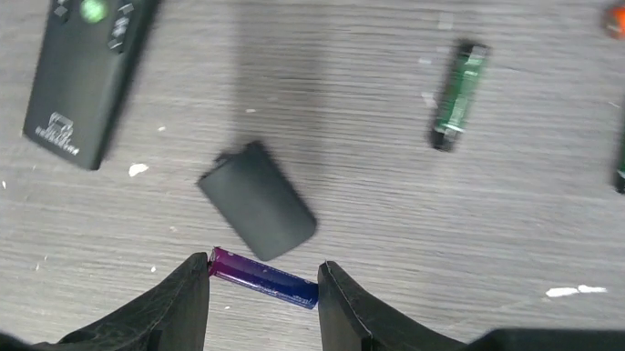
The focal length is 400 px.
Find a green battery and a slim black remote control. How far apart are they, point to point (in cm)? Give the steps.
Green battery: pixel (473, 52), depth ≈ 15.4 cm
Slim black remote control: pixel (97, 29), depth ≈ 15.8 cm
Difference in the image plane ≈ 15.0 cm
Depth difference = 15.8 − 15.4 = 0.4 cm
Total distance = √(difference in the image plane² + depth difference²) = √(15.0² + 0.4²) = 15.0 cm
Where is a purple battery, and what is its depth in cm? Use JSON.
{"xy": [231, 267], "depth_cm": 14.8}
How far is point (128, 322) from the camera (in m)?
0.08
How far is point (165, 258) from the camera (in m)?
0.23
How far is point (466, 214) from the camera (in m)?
0.19
